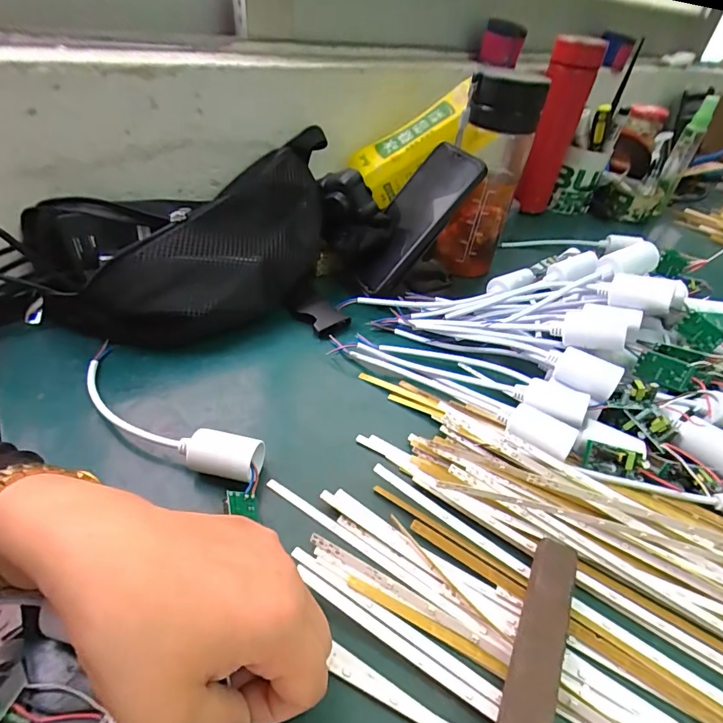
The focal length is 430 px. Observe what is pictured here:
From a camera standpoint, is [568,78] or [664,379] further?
[568,78]

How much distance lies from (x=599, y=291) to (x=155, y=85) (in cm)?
41.5

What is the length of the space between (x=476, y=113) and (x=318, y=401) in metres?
0.312

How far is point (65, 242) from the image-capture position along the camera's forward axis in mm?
369

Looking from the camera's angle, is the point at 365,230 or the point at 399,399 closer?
the point at 399,399

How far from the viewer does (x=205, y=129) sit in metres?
0.417

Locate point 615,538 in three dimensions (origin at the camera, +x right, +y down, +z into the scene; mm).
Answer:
(157, 109, 267)

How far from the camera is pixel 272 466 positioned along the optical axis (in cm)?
29.9

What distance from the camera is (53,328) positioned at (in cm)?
37.9

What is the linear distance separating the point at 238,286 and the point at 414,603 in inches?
10.81

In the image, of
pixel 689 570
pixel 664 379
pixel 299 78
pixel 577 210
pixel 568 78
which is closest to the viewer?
pixel 689 570

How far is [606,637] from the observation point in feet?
0.763

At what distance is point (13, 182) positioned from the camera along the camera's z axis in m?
0.358

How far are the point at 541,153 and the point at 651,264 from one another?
1.095ft

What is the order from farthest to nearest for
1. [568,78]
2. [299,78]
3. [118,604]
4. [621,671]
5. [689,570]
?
[568,78] > [299,78] > [689,570] > [621,671] > [118,604]

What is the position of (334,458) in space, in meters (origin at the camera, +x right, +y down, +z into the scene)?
(-0.019, 0.069, 0.307)

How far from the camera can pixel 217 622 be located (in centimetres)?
16.0

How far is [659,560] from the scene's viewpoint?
25.9cm

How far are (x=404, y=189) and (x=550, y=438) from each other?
293mm

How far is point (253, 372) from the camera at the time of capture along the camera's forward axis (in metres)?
0.366

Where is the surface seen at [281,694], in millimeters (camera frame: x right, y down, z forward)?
(-33, 137, 178)

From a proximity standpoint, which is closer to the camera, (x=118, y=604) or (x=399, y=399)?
(x=118, y=604)

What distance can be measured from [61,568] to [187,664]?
5.7cm
